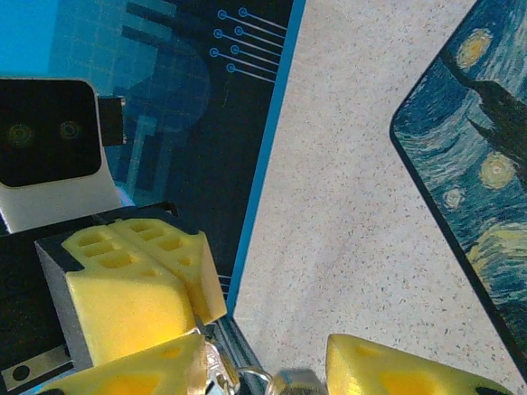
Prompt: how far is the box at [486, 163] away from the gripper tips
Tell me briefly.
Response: Looks like 4.7 inches.

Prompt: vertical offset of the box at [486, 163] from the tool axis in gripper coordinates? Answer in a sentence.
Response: Go 1.2 inches up.

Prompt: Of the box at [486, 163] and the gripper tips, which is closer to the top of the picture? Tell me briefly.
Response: The box at [486, 163] is closer to the top edge than the gripper tips.

